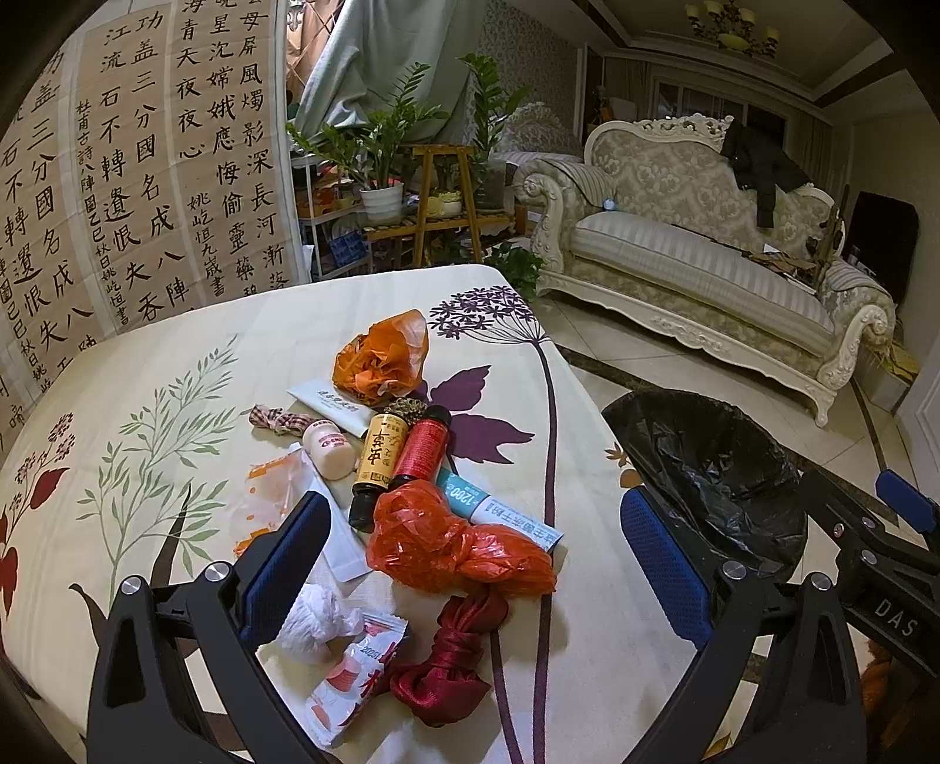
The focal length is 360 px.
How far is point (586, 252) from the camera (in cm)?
142.1
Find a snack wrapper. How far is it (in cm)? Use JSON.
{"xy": [341, 680], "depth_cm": 10.5}
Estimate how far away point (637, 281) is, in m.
1.370
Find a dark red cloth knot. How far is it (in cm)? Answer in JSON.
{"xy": [442, 690], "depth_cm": 9.9}
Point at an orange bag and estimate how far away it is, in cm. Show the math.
Position in the image: (380, 367)
Opposite edges: (370, 327), (395, 396)
Apparent size = √((395 - 370)² + (396 - 327)²) = 73 px
True size ≈ 4.9 cm
Depth = focal length · true size / apparent size = 360 · 4.9 / 73 = 24.2 cm
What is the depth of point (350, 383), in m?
0.246
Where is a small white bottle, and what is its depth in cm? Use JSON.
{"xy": [328, 446], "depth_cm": 19.2}
